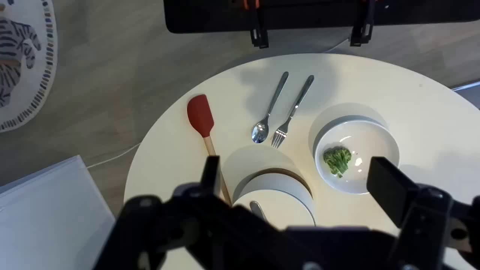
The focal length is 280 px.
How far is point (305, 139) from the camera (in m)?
0.681
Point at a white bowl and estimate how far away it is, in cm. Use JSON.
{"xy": [359, 134], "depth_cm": 64.0}
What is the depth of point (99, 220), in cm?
175.5
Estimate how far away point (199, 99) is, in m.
0.686
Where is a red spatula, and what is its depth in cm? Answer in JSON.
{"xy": [200, 118], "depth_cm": 68.9}
